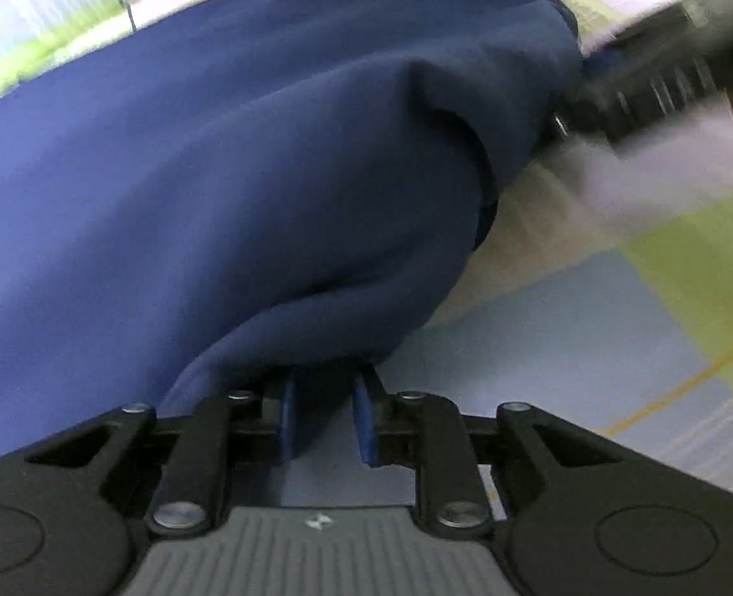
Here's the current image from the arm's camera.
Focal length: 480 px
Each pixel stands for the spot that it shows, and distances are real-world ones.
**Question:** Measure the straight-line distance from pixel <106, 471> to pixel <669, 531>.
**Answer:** 87 mm

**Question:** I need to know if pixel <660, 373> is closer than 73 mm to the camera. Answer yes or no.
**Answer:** No

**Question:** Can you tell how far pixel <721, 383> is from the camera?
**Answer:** 139 mm

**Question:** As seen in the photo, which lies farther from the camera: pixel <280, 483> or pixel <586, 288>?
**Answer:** Pixel <586, 288>

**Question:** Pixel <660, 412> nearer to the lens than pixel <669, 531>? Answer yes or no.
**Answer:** No

